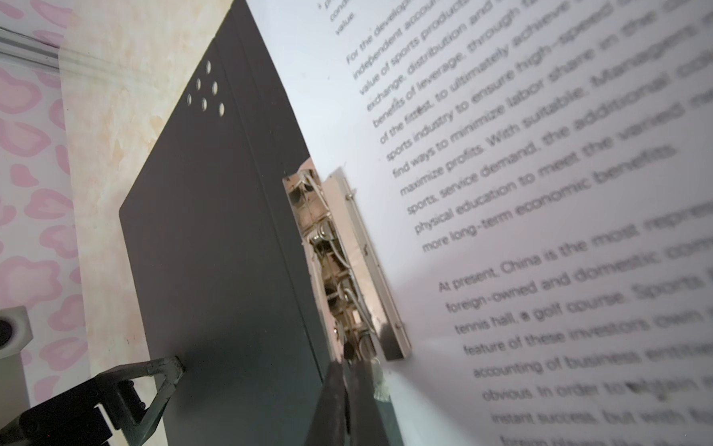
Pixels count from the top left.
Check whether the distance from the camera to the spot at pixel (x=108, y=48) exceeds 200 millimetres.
Yes
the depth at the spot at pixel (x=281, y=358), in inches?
~5.7 inches
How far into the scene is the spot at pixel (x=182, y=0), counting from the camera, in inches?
~7.3 inches
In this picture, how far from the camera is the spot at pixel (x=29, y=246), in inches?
~17.4 inches
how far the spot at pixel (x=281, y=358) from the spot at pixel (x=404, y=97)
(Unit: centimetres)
~13.5 centimetres
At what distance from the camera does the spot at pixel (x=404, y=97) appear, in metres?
~0.092 metres
